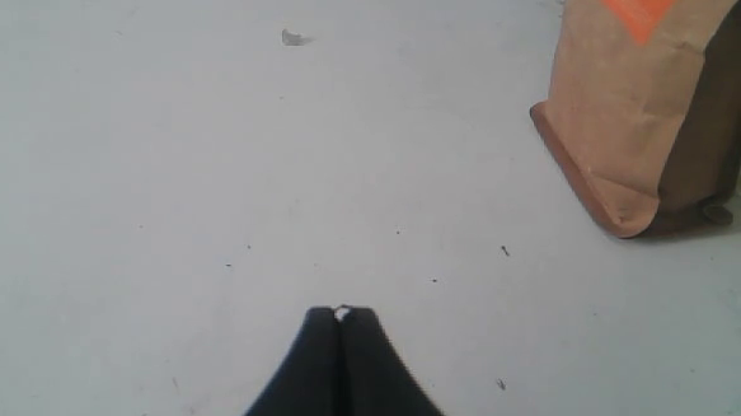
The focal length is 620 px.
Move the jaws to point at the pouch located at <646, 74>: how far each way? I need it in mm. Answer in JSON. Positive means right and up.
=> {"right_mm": 134, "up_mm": 21}
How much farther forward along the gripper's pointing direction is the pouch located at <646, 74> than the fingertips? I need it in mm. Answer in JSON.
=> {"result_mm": 173}
